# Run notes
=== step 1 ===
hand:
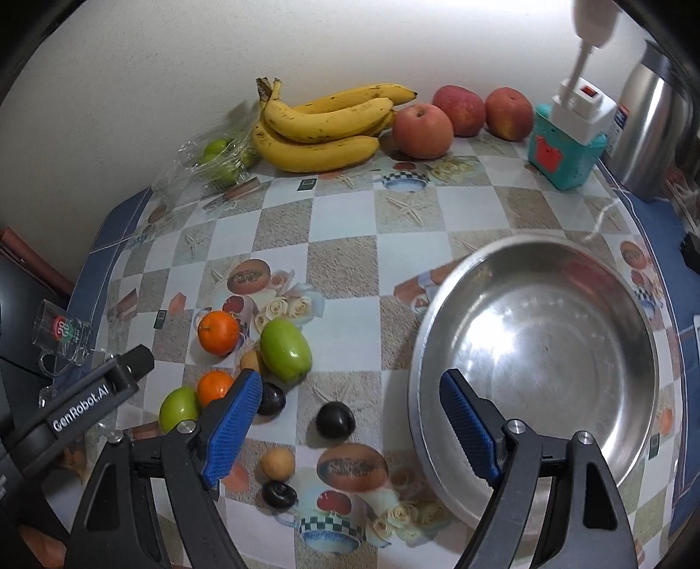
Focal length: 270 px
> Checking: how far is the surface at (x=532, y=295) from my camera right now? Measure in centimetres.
Estimated at 18.7 centimetres.
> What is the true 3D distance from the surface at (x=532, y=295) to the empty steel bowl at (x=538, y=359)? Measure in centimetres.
Looks like 5.4 centimetres.
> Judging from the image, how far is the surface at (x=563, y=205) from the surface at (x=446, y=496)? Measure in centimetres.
About 30.3 centimetres apart.
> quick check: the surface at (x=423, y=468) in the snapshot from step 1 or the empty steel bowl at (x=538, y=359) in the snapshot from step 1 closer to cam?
The surface at (x=423, y=468) in the snapshot from step 1 is nearer.
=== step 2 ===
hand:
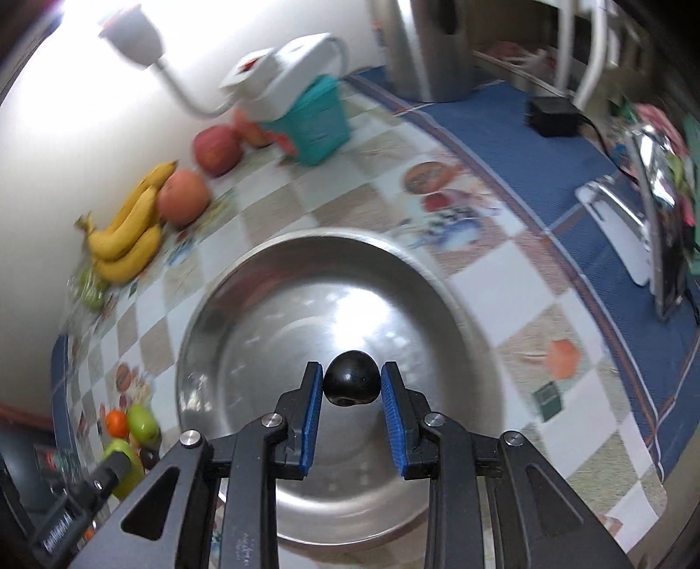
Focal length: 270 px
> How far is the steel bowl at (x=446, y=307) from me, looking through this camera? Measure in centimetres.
The steel bowl at (x=446, y=307) sits about 15.3 centimetres away.
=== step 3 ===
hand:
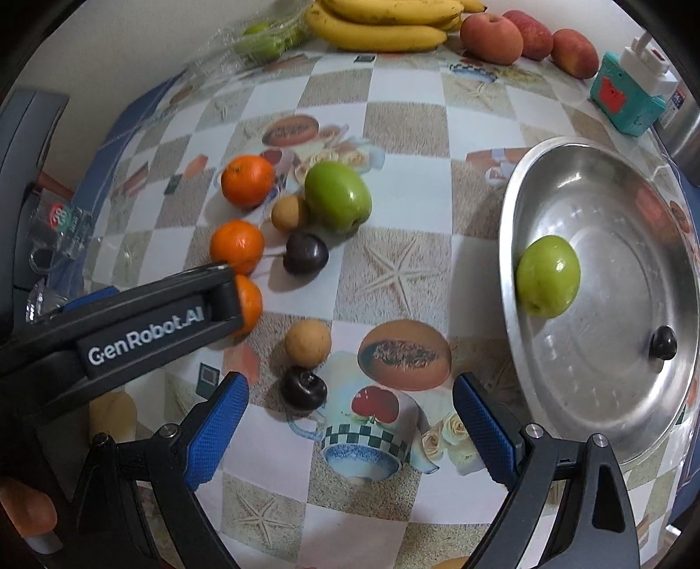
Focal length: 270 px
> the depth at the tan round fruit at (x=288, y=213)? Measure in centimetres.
Close to 15.3 centimetres.
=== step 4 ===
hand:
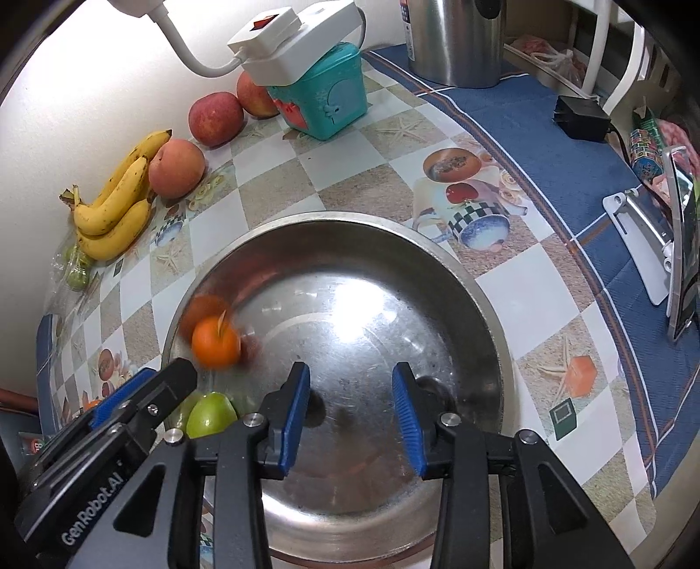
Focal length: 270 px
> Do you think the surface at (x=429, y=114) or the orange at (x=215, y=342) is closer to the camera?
It looks like the orange at (x=215, y=342) is nearer.
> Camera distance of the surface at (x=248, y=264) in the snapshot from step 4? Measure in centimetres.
18.1 centimetres, roughly.
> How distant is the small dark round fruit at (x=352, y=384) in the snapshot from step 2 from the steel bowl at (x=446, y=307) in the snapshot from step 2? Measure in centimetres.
Around 7.7 centimetres, point to point.
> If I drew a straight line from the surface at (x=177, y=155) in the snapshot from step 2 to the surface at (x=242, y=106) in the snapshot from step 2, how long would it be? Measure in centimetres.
They're about 23.2 centimetres apart.
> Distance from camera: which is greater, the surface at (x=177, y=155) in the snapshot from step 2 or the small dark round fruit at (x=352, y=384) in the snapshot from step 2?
The surface at (x=177, y=155) in the snapshot from step 2 lies farther out.
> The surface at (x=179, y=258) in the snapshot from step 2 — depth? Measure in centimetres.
Looks like 27.9 centimetres.
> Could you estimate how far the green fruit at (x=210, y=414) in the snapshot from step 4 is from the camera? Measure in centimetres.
It's about 14.9 centimetres away.
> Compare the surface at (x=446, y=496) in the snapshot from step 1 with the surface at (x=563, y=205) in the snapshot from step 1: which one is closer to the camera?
The surface at (x=446, y=496) in the snapshot from step 1 is nearer.
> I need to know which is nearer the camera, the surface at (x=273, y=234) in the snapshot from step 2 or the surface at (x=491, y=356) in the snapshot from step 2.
The surface at (x=491, y=356) in the snapshot from step 2 is nearer.
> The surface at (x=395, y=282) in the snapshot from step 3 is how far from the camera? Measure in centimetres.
The camera is 15.3 centimetres from the surface at (x=395, y=282) in the snapshot from step 3.
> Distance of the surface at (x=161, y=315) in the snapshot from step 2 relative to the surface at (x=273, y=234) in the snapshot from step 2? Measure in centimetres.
About 16.8 centimetres apart.
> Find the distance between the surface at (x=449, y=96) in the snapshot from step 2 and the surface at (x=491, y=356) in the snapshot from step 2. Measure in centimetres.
About 31.2 centimetres.
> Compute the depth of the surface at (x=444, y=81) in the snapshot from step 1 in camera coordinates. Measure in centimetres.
Depth: 27.3 centimetres.
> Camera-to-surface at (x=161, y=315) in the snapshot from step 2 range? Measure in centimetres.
About 25.8 centimetres from the camera.
